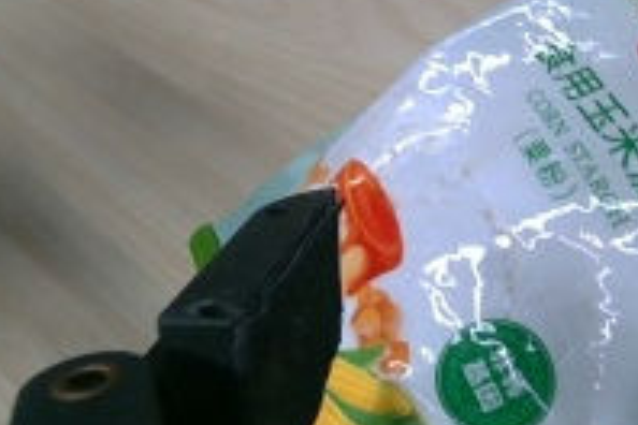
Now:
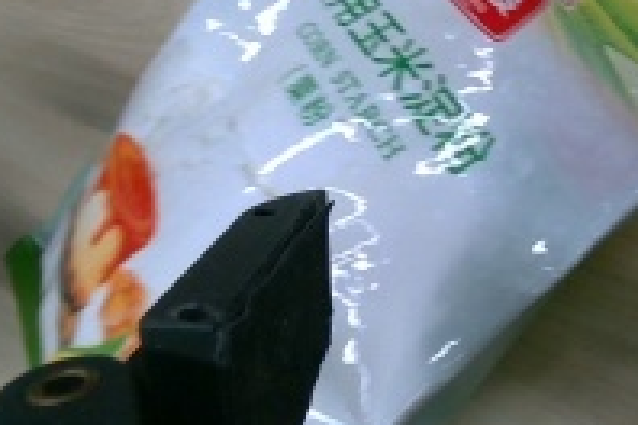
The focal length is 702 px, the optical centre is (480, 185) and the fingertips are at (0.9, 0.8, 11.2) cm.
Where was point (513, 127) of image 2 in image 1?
out of view
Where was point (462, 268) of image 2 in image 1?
out of view
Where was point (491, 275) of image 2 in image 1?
out of view
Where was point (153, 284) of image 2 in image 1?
[403, 305]
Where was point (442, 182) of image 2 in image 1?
out of view
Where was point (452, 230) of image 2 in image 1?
out of view
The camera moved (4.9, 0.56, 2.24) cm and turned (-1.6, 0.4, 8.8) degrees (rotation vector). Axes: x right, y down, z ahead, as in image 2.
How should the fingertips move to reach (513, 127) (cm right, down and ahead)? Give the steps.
Match in image 1: out of view, so can't triangulate
Depth ≈ 13.3 cm
Right of the camera = (x - centre x) × depth / focal length = (513 - 480) × 13.3 / 702 = 0.6 cm
Down from the camera = (y - centre y) × depth / focal length = (127 - 185) × 13.3 / 702 = -1.1 cm
From the fingertips = (right, down, depth) - fingertips = (0.6, -1.1, 13.3) - (0.9, 0.8, 11.2) = (-0.3, -1.9, 2.1) cm
Between the fingers? no
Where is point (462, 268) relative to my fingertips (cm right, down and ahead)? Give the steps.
Match in image 1: out of view, so can't triangulate
Depth ≈ 12.3 cm
Right of the camera = (x - centre x) × depth / focal length = (462 - 480) × 12.3 / 702 = -0.3 cm
Down from the camera = (y - centre y) × depth / focal length = (268 - 185) × 12.3 / 702 = 1.5 cm
From the fingertips = (right, down, depth) - fingertips = (-0.3, 1.5, 12.3) - (0.9, 0.8, 11.2) = (-1.2, 0.7, 1.1) cm
Between the fingers? maybe
